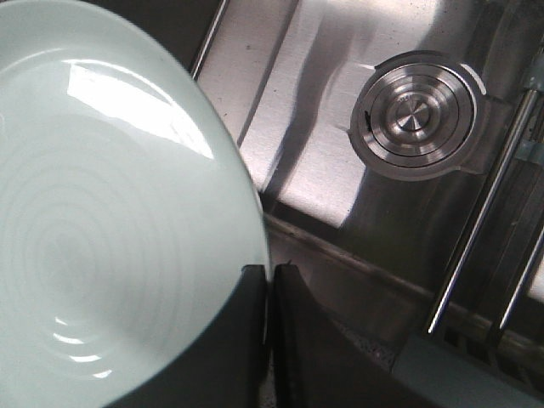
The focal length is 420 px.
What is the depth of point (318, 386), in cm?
6.3
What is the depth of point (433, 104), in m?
0.41
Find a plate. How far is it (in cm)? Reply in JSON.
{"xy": [131, 217], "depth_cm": 14.9}
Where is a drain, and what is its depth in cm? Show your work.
Location: (414, 114)
Edge pixels: (401, 179), (424, 62)
Size in pixels = √((424 − 401)² + (179 − 62)²) = 119 px
Real size ≈ 11.7 cm
Depth = focal length × real size / size in pixels = 420 × 11.7 / 119 = 41.3 cm
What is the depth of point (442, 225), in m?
0.40
